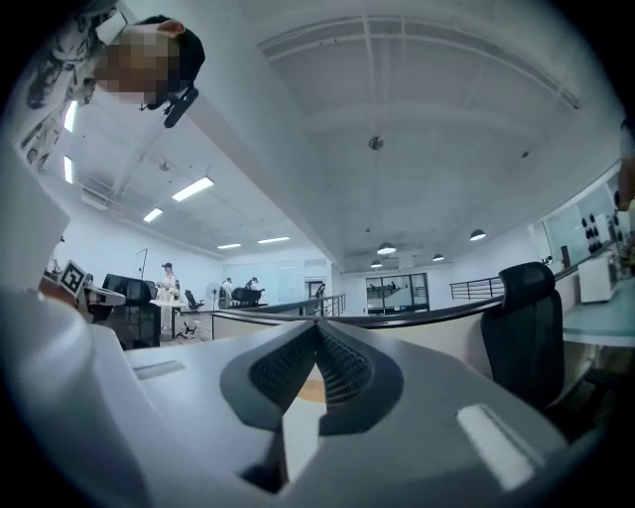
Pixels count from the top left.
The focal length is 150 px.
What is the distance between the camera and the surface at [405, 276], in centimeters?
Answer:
around 607.3 centimeters
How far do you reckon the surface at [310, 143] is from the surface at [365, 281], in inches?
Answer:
around 226.4 inches
